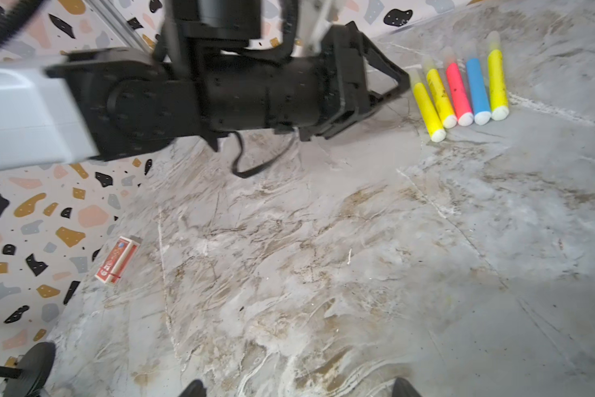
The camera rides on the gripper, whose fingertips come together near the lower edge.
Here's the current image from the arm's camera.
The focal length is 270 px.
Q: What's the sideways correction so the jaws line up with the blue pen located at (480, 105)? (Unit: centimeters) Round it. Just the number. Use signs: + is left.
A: -20
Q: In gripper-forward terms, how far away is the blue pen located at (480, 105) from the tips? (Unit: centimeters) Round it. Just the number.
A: 26
